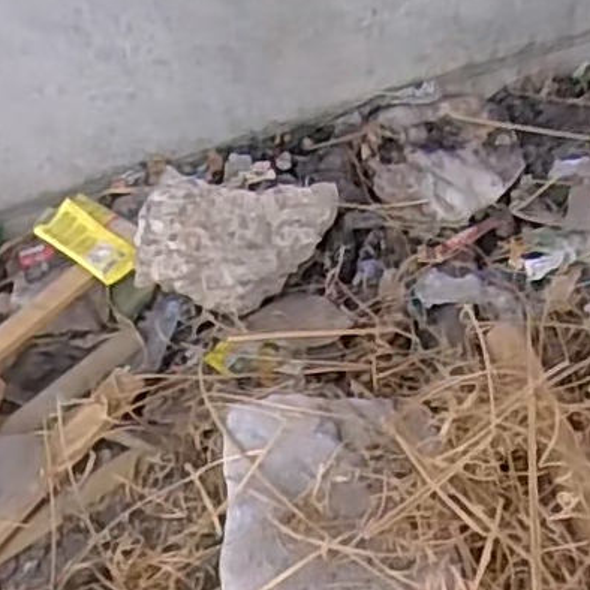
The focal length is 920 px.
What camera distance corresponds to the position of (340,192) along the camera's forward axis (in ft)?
3.804

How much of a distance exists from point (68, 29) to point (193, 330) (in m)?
0.364

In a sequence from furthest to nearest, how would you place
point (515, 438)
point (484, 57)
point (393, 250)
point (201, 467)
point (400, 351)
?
1. point (484, 57)
2. point (393, 250)
3. point (400, 351)
4. point (201, 467)
5. point (515, 438)

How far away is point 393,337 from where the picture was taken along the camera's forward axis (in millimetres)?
1023

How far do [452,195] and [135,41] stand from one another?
41.6cm

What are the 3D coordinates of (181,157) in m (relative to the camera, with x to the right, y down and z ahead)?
(-0.145, -0.176, 1.192)

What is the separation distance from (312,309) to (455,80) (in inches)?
17.26

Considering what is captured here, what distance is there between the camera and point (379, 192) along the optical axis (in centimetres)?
113.9

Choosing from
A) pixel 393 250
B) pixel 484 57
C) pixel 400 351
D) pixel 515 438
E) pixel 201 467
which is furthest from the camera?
pixel 484 57

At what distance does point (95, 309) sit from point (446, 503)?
0.517 metres

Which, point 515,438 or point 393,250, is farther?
point 393,250

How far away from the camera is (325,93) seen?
1.215 meters

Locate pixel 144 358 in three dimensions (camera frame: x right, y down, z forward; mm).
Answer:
(-170, 72, 1035)

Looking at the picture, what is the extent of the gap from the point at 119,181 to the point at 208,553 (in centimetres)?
53.4

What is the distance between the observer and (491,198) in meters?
1.166

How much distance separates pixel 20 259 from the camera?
44.86 inches

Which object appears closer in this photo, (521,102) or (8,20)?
(8,20)

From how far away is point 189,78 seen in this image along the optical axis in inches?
44.35

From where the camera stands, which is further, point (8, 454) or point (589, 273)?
point (589, 273)

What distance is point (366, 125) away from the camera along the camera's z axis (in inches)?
47.32

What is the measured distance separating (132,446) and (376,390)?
0.258 m

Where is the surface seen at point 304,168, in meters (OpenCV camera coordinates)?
(0.013, -0.163, 1.192)

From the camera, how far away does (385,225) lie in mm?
1141
